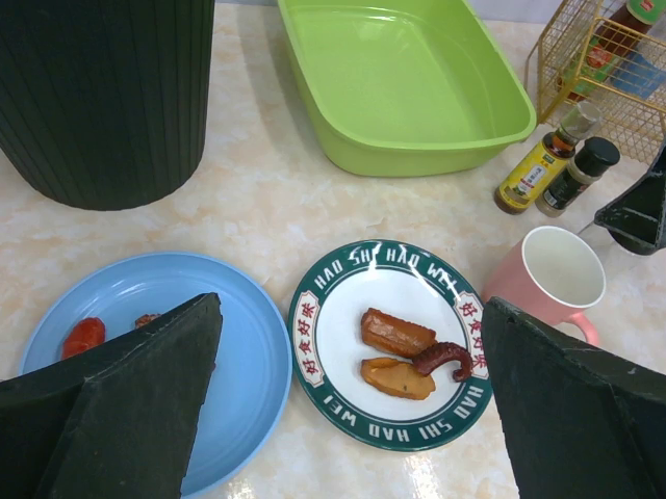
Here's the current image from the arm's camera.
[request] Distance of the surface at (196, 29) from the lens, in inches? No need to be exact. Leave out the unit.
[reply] 13
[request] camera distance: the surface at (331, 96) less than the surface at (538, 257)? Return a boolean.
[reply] False
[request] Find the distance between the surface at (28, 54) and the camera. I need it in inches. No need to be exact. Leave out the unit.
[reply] 11
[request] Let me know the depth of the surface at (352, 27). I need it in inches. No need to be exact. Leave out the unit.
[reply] 26
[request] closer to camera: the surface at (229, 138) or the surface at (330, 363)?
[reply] surface at (330, 363)
